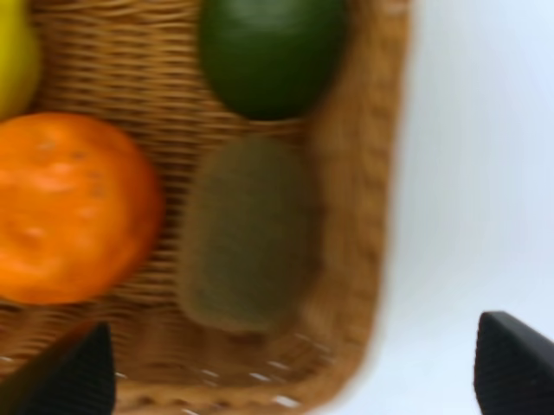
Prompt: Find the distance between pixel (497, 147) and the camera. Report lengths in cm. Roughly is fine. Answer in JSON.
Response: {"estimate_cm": 27}

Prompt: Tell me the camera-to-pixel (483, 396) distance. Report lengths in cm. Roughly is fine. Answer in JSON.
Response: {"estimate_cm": 11}

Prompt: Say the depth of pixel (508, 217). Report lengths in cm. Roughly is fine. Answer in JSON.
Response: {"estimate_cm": 26}

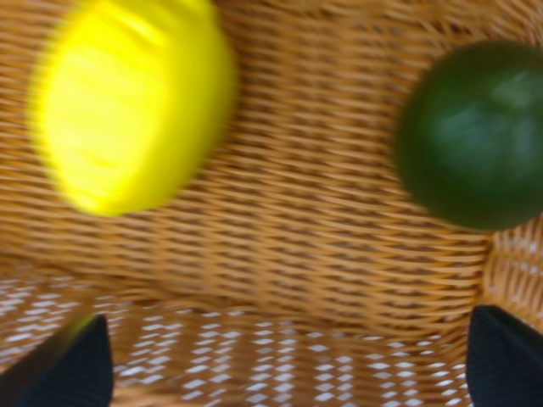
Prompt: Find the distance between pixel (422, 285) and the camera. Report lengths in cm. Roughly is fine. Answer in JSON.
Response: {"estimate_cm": 22}

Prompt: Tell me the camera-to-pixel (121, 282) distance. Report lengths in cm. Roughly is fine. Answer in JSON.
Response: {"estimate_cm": 24}

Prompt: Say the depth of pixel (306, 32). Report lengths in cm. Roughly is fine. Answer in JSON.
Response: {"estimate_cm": 22}

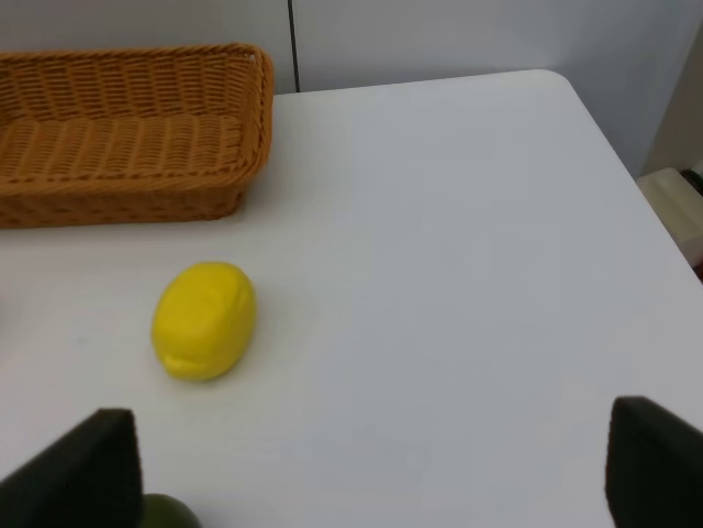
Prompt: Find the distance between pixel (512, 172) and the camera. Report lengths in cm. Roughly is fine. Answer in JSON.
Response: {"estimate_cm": 59}

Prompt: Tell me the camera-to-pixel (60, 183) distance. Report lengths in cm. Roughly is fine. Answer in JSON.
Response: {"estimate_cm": 49}

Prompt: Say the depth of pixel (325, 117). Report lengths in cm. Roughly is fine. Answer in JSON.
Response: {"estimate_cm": 65}

